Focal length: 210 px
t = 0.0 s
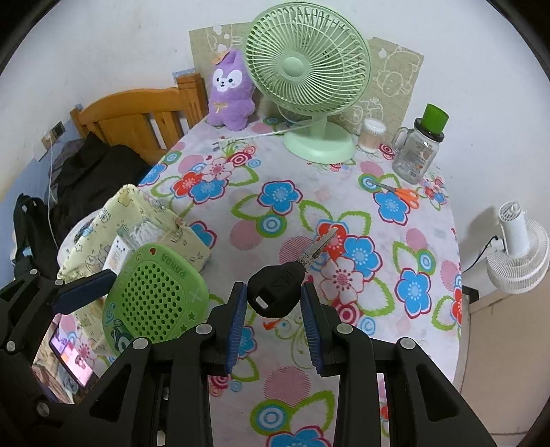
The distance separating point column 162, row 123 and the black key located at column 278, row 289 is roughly 78.0 centimeters.
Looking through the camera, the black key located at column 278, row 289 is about 12.0 centimeters away.
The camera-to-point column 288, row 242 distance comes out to 32.8 centimeters.
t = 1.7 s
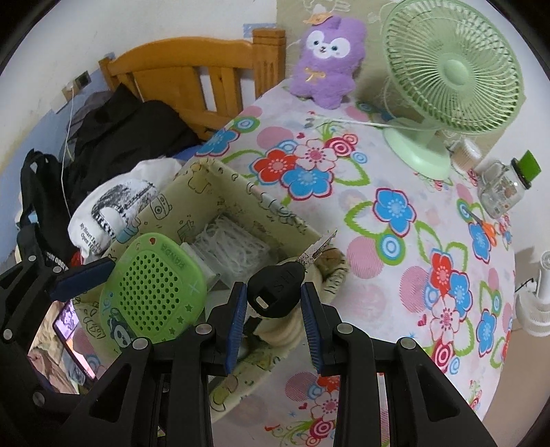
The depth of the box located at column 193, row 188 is 18.0 centimeters.
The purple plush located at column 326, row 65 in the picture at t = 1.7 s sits 29.7 centimeters from the camera.
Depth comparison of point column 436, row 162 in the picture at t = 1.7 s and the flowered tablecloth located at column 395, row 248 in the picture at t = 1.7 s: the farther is point column 436, row 162 in the picture at t = 1.7 s.
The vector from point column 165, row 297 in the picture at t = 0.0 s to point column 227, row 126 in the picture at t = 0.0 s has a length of 50.5 centimeters.
